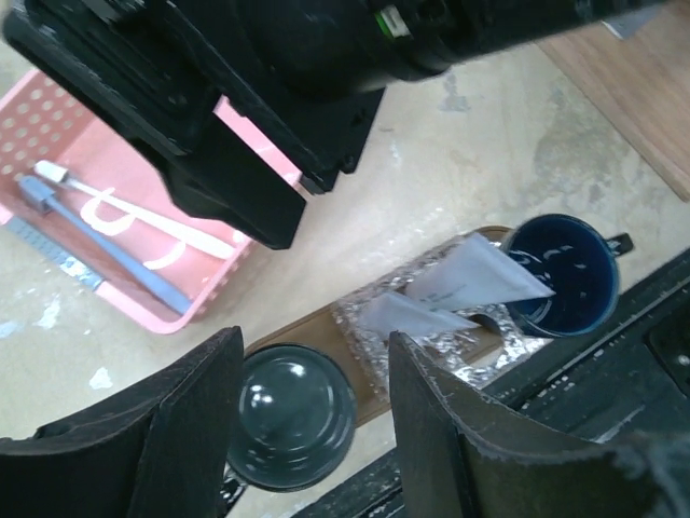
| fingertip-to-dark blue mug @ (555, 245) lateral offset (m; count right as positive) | +0.179 |
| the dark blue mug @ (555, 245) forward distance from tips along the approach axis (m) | 0.174 |
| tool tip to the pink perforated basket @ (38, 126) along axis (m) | 0.252 |
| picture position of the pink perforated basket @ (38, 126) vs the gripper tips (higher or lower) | higher |
